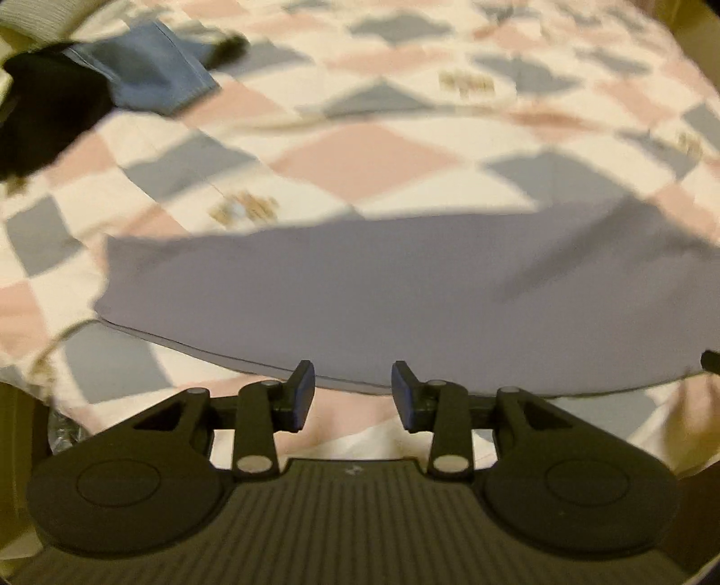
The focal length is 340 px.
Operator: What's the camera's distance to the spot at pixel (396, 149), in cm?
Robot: Roughly 35.8cm.
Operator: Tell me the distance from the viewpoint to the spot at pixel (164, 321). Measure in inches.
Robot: Roughly 11.7in.
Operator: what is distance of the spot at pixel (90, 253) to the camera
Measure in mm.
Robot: Roughly 352mm.
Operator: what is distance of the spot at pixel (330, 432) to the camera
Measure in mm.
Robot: Roughly 245mm.
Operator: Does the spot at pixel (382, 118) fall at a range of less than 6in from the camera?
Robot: No.
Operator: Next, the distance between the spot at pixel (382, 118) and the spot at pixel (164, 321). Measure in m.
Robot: Roughly 0.347m.
